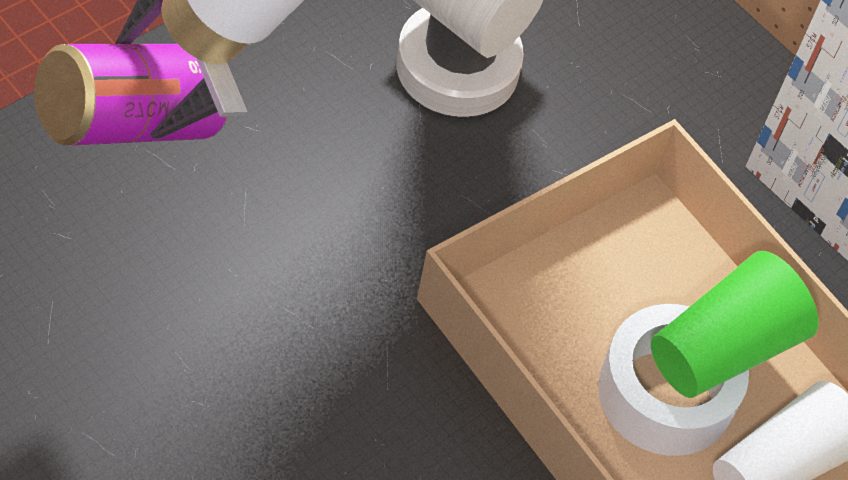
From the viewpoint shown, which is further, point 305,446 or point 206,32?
point 305,446

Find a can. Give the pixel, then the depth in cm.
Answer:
(116, 93), 113.8 cm

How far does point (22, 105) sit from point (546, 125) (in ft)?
1.515

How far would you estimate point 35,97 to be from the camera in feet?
3.820

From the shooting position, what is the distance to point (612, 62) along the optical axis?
163.0 cm

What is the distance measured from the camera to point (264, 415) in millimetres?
1393

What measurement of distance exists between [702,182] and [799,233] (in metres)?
0.110

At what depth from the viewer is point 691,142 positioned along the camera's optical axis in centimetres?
149.4

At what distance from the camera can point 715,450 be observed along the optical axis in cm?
141.7

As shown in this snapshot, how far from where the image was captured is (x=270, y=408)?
4.582 ft

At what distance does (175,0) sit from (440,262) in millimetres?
378

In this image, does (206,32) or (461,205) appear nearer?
(206,32)

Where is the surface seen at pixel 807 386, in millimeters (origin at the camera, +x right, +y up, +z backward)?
(318, -121, -1459)

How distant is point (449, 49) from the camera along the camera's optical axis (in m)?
1.536

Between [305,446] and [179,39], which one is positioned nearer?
[179,39]

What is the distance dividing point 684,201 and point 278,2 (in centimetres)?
57.8

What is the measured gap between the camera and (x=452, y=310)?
55.69 inches

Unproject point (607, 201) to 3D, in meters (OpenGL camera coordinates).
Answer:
(0.160, 0.034, -1.539)
